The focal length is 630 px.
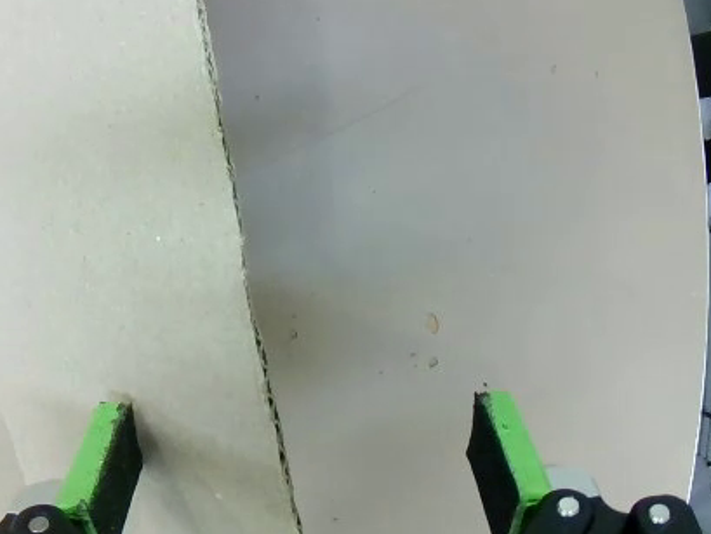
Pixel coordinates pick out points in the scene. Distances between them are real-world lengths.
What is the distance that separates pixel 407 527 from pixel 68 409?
0.860 ft

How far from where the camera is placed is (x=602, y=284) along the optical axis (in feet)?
1.224

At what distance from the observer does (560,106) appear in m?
0.348

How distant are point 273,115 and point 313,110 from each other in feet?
0.067

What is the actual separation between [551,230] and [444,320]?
0.084 metres

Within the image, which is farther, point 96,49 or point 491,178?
point 491,178

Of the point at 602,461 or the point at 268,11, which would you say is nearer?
the point at 268,11

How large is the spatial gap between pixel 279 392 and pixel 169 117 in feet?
0.780

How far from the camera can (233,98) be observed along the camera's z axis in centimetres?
29.5

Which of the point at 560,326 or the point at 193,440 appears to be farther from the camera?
the point at 560,326

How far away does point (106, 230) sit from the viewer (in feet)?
0.397

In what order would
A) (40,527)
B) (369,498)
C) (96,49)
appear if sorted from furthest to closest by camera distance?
(369,498) → (96,49) → (40,527)

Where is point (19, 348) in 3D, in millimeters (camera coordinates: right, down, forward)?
(-94, 24, 159)

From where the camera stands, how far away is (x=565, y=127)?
35.0cm

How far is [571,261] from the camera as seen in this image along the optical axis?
14.31 inches

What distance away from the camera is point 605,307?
37.6 centimetres

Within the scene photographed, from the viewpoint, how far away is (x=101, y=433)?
0.404 feet

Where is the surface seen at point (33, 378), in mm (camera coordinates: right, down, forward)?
(-89, 32, 159)

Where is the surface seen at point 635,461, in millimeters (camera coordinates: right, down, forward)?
(200, 138, 405)

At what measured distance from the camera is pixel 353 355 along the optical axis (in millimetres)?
332

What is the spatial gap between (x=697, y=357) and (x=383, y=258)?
0.852 feet

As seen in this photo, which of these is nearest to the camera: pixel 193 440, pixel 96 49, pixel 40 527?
pixel 40 527

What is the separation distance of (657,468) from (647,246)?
0.167 meters
